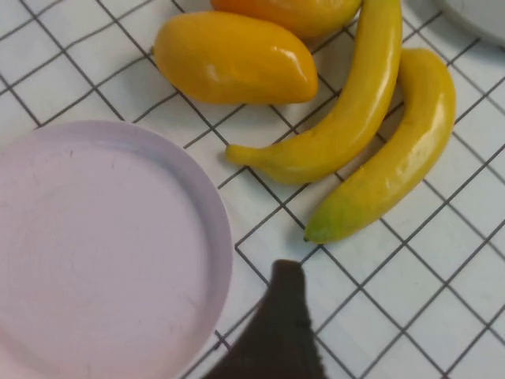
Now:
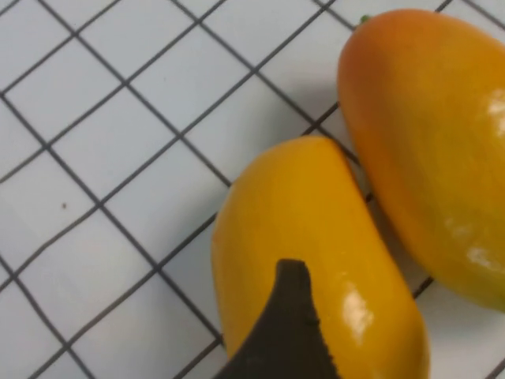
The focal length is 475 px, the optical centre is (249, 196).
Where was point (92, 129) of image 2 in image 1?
out of view
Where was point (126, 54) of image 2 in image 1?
out of view
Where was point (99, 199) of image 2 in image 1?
out of view
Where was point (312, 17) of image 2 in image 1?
out of view
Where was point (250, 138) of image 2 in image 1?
out of view
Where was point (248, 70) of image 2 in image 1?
out of view
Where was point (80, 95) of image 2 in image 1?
out of view
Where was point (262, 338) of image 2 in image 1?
on the gripper
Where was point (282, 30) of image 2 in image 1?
out of view
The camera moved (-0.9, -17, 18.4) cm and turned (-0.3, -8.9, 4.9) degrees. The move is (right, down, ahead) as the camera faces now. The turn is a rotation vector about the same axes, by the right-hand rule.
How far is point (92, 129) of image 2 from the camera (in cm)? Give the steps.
Match in image 1: out of view, so can't triangulate
Depth by eye: about 23.5 cm
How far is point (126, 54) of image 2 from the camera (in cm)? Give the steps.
Match in image 1: out of view, so can't triangulate
Depth by eye: about 24.6 cm
